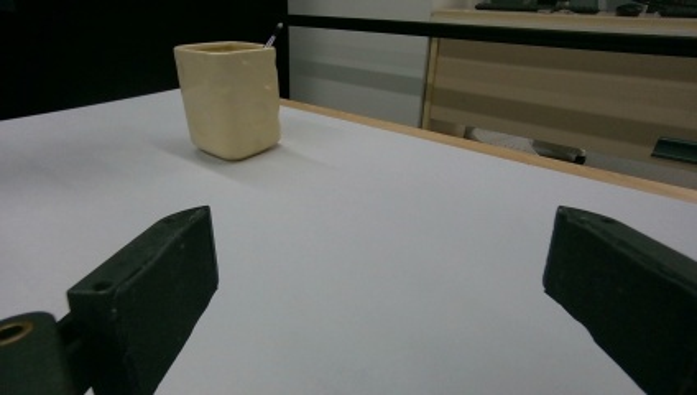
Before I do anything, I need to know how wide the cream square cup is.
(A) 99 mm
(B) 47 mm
(A) 99 mm
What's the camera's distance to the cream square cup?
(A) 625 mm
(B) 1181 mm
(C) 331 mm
(C) 331 mm
